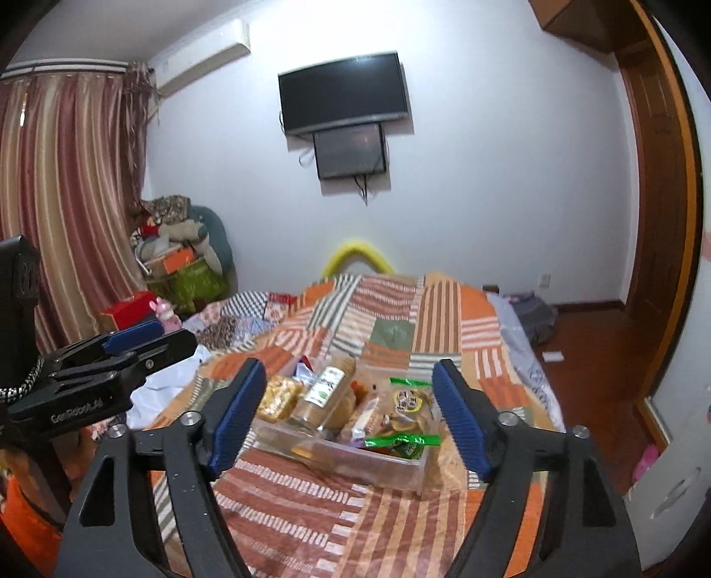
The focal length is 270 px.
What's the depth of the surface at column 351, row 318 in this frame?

The surface at column 351, row 318 sits 72 centimeters from the camera.

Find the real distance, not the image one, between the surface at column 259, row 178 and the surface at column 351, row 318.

distance from the surface at column 259, row 178 to the surface at column 351, row 318 is roughly 132 centimeters

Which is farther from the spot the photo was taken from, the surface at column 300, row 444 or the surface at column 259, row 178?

Looking at the surface at column 300, row 444 and the surface at column 259, row 178, the one further back is the surface at column 259, row 178.

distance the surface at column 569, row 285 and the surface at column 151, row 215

In the real scene, the surface at column 569, row 285 and the surface at column 151, row 215 are separated by 308 centimeters, point to point.

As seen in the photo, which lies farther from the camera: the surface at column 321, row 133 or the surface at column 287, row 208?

Comparing the surface at column 321, row 133 with the surface at column 287, row 208, the object at greater depth is the surface at column 287, row 208.

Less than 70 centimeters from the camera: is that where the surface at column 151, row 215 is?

no

